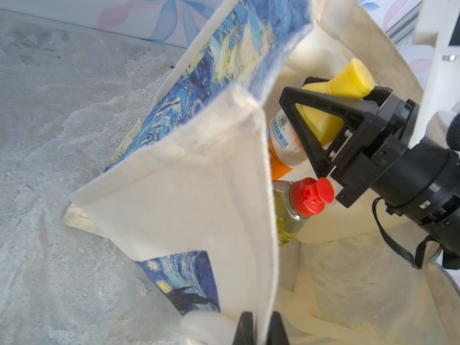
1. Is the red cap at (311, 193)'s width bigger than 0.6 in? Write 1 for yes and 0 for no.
1
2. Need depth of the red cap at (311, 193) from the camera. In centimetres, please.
The camera is 17.8 cm from the red cap at (311, 193).
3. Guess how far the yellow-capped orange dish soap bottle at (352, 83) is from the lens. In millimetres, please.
178 mm.
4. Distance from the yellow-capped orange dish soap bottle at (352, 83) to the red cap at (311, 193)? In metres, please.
Close to 0.087 m.
